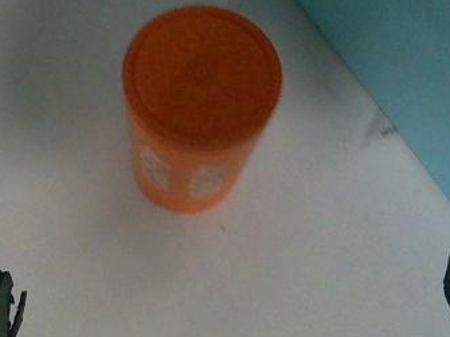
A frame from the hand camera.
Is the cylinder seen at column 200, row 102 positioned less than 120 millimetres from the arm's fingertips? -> yes
